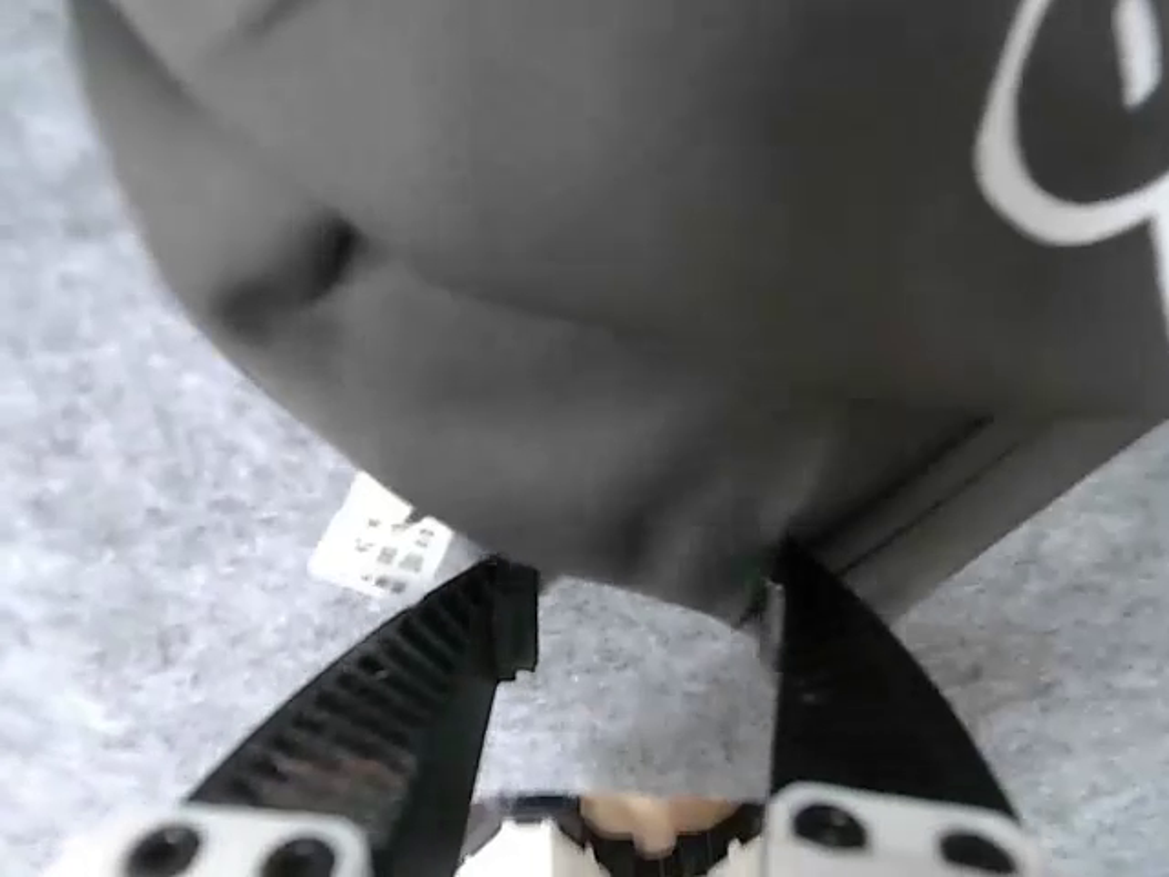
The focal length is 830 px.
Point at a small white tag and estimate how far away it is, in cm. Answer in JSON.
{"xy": [380, 539], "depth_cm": 11.8}
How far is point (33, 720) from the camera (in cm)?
13.8
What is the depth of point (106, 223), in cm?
8.9
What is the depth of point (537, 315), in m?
0.098
